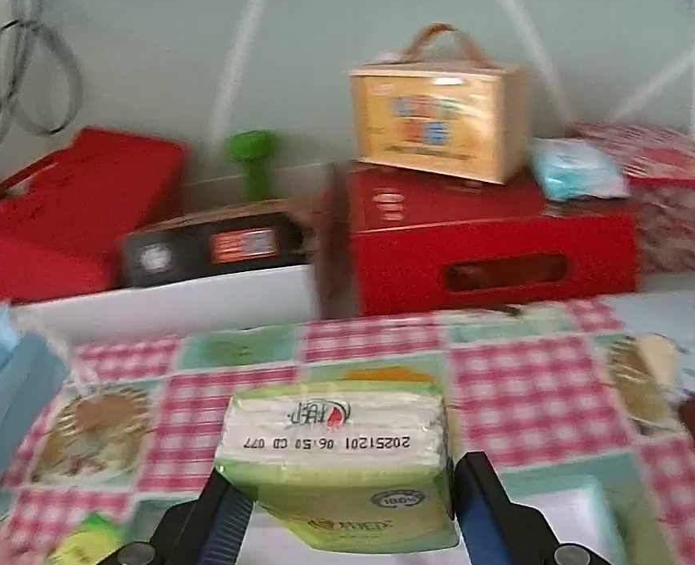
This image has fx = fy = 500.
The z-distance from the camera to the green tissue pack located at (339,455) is 8.9 centimeters.
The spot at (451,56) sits 60.7 centimeters from the camera.
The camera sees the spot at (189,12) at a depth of 61.9 centimeters.
